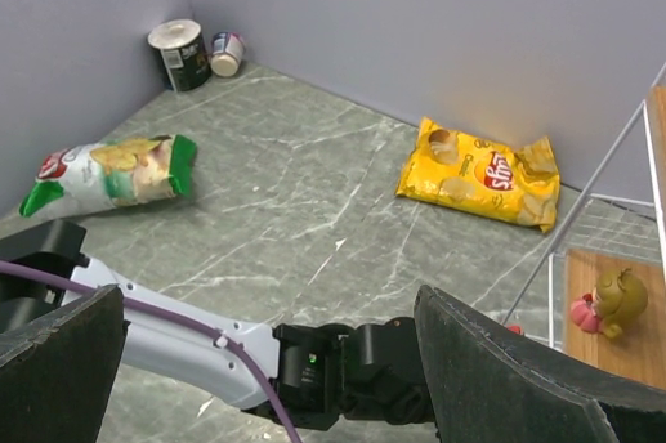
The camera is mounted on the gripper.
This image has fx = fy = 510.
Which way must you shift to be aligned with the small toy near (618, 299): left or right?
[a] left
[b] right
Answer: [b]
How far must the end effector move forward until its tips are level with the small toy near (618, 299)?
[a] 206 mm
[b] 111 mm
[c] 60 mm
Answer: [b]
